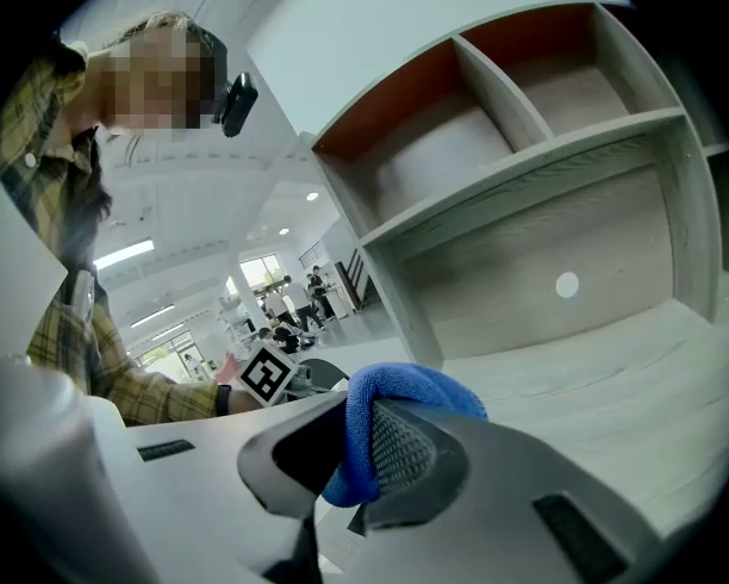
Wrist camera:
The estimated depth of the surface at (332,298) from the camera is 4.43 m.
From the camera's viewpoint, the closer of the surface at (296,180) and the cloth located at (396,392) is the cloth located at (396,392).
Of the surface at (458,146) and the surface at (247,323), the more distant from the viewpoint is the surface at (247,323).
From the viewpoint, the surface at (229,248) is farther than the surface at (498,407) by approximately 2.81 m.
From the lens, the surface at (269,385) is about 0.19 m away.
